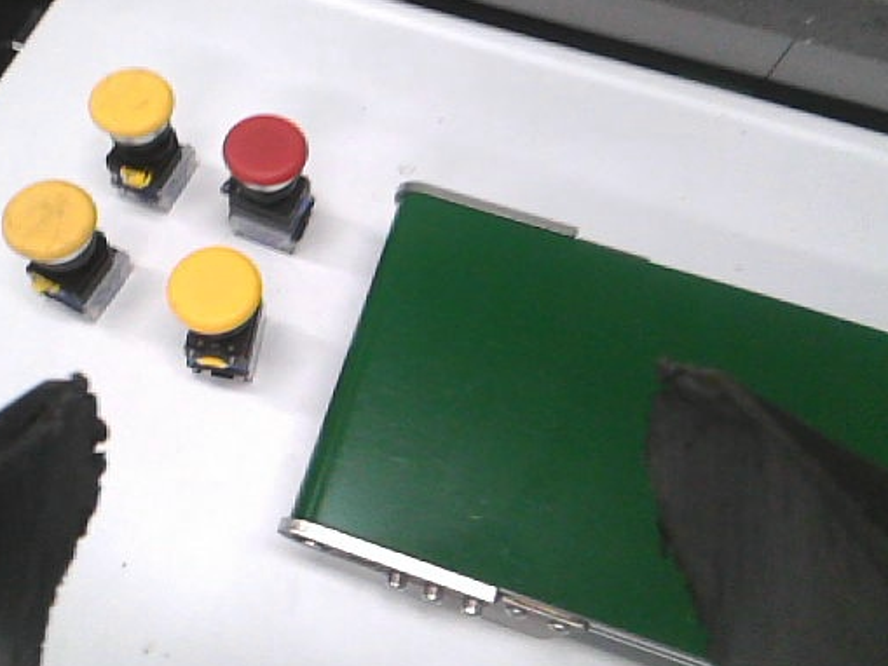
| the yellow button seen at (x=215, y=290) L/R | left |
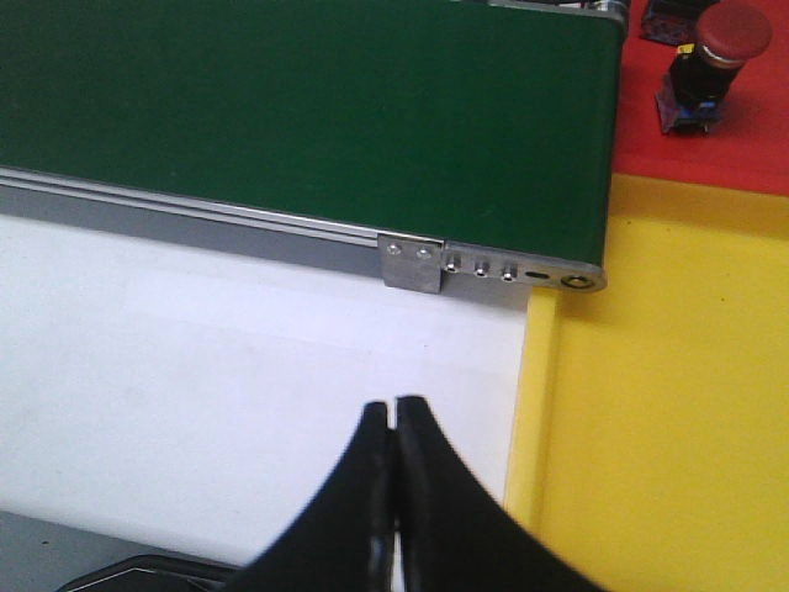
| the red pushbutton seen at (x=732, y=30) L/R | right |
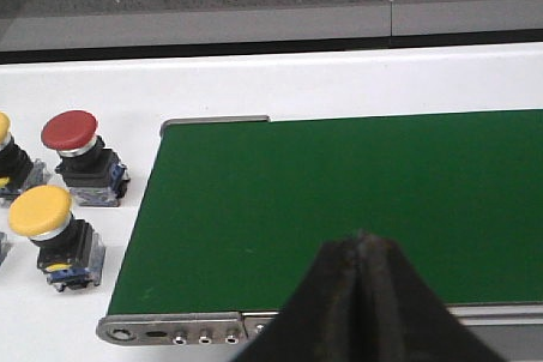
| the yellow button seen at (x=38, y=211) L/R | left |
